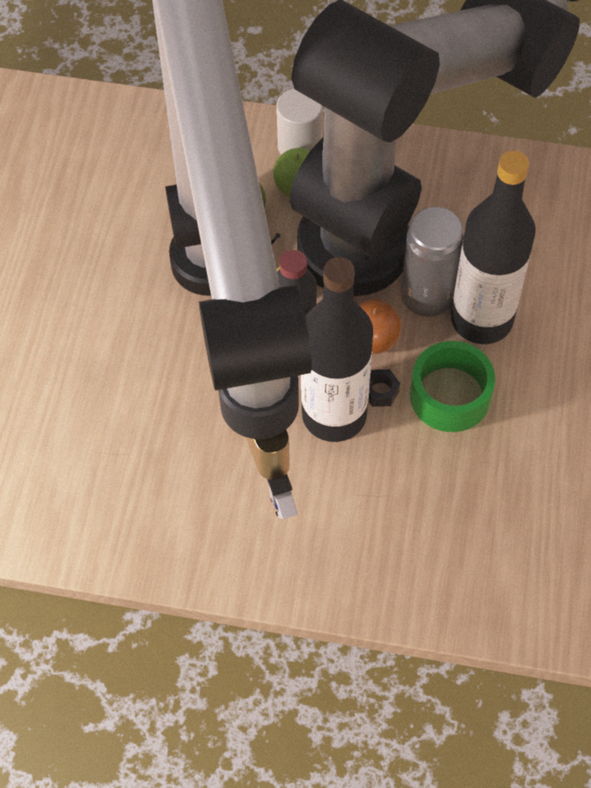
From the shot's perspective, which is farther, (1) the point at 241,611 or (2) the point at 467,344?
(2) the point at 467,344

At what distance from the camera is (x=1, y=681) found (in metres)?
2.11

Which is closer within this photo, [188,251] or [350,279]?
[350,279]

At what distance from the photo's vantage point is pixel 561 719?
207.7cm

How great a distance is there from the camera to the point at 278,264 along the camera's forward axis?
173.3 centimetres

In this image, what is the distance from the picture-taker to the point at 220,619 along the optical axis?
1530 mm

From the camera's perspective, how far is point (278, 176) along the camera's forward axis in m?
1.75

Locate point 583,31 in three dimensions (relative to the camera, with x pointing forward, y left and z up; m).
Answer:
(2.713, -0.557, 0.699)

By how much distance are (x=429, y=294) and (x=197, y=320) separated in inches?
11.06

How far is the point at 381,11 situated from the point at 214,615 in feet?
5.21

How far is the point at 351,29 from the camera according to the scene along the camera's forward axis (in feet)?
4.66

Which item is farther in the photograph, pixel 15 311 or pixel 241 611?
pixel 15 311

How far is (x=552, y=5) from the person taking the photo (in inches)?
64.45

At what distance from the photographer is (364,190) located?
157.0cm

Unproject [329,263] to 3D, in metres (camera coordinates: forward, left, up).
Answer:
(1.373, -0.033, 0.128)

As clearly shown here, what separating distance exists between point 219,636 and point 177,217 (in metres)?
0.79

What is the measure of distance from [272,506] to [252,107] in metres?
0.57
